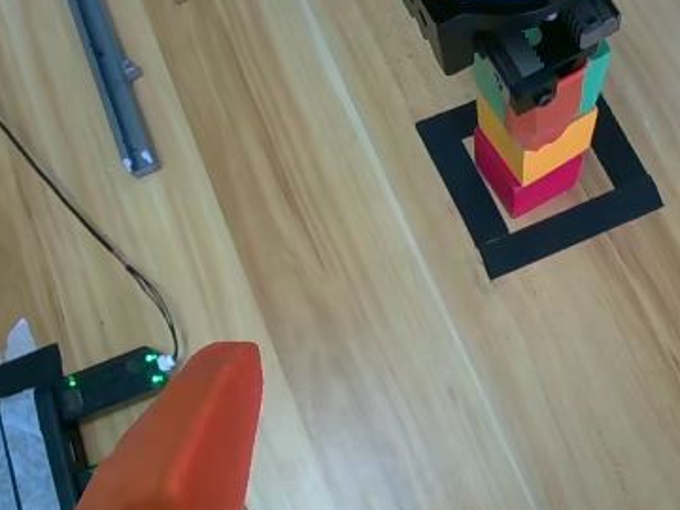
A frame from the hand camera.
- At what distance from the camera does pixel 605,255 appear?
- 37.9cm
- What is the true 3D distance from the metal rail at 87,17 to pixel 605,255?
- 33.1cm
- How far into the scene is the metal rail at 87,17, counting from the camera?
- 47.3cm
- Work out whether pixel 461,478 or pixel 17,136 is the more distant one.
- pixel 17,136
